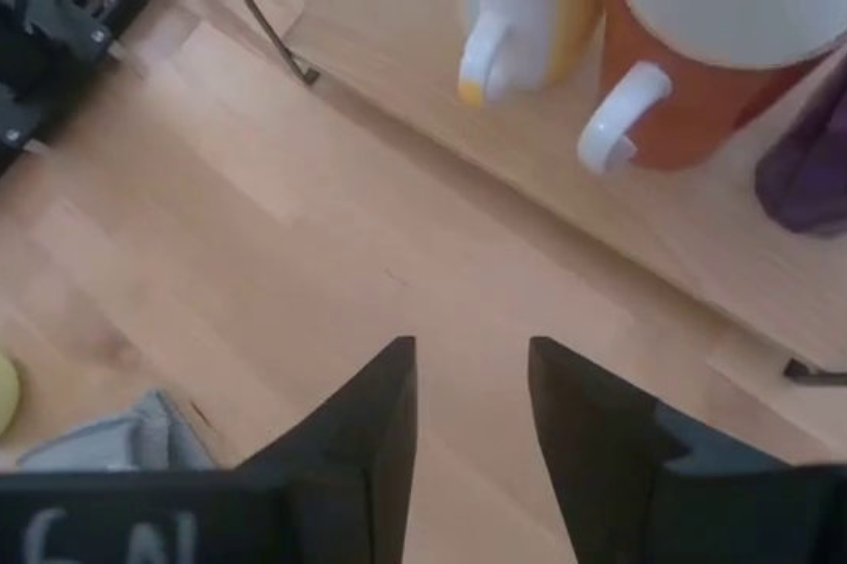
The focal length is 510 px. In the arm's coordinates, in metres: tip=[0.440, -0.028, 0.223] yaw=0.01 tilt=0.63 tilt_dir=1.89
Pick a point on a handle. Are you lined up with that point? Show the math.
Handle: pixel (606, 148)
Spot straight below the gripper: (521, 392)
Gap right in the picture ≈ 0.046 m
Gap up in the picture ≈ 0.098 m
Picture right, in the arm's axes = (cos(yaw), sin(yaw)) = (cos(0.01), sin(0.01)) = (1.000, 0.010)
Picture up, in the arm's axes = (-sin(yaw), cos(yaw)) = (-0.010, 1.000)
Move = gap right × picture right + gap up × picture up = 0.046 × (1.000, 0.010) + 0.098 × (-0.010, 1.000) = (0.045, 0.098) m
Goal = tip + move = (0.440, -0.028) + (0.045, 0.098) = (0.485, 0.070) m
Distance to move = √(0.045² + 0.098²) = 0.108 m
Lined up (within 0.02 m)? 0.108 ≥ 0.02, so no
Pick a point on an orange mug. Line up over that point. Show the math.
Orange mug: pixel (706, 57)
Spot straight below the gripper: (521, 392)
Gap right in the picture ≈ 0.079 m
Gap up in the picture ≈ 0.116 m
Picture right, in the arm's axes = (cos(yaw), sin(yaw)) = (cos(0.01), sin(0.01)) = (1.000, 0.010)
Picture up, in the arm's axes = (-sin(yaw), cos(yaw)) = (-0.010, 1.000)
Move = gap right × picture right + gap up × picture up = 0.079 × (1.000, 0.010) + 0.116 × (-0.010, 1.000) = (0.078, 0.117) m
Goal = tip + move = (0.440, -0.028) + (0.078, 0.117) = (0.518, 0.089) m
Distance to move = √(0.078² + 0.117²) = 0.141 m
Lined up before moving (within 0.02 m)? 0.141 ≥ 0.02, so no
